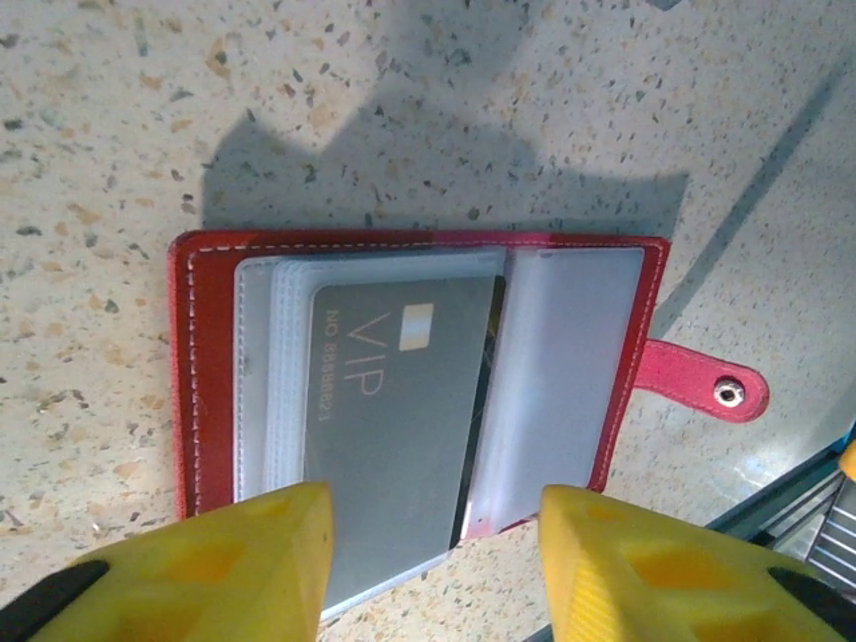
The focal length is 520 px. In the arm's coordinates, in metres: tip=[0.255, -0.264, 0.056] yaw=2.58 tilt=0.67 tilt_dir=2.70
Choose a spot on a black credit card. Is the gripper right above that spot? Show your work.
Black credit card: pixel (396, 348)
Spot straight below the gripper: (345, 428)
Gap right in the picture: about 0.014 m
Gap up in the picture: about 0.016 m
Picture right, in the arm's axes = (cos(yaw), sin(yaw)) = (cos(2.58), sin(2.58)) = (-0.846, 0.533)
Picture up, in the arm's axes = (-sin(yaw), cos(yaw)) = (-0.533, -0.846)
Move = gap right * picture right + gap up * picture up = 0.014 * (-0.846, 0.533) + 0.016 * (-0.533, -0.846) = (-0.020, -0.006) m
New position = tip + move = (0.255, -0.264) + (-0.020, -0.006) = (0.235, -0.270) m
Length of the move = sqrt((-0.020)^2 + (-0.006)^2) = 0.021 m
Lined up (within 0.02 m)? 0.021 >= 0.02, so no
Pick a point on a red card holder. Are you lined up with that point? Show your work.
Red card holder: pixel (685, 375)
Spot straight below the gripper: (345, 428)
Gap right in the picture: about 0.128 m
Gap up in the picture: about -0.023 m (measured parallel to the ground, though from here the point appears above the landing spot)
Picture right, in the arm's axes = (cos(yaw), sin(yaw)) = (cos(2.58), sin(2.58)) = (-0.846, 0.533)
Picture up, in the arm's axes = (-sin(yaw), cos(yaw)) = (-0.533, -0.846)
Move = gap right * picture right + gap up * picture up = 0.128 * (-0.846, 0.533) + (-0.023) * (-0.533, -0.846) = (-0.096, 0.088) m
New position = tip + move = (0.255, -0.264) + (-0.096, 0.088) = (0.159, -0.176) m
Length of the move = sqrt((-0.096)^2 + 0.088^2) = 0.130 m
Lined up (within 0.02 m)? 0.130 >= 0.02, so no
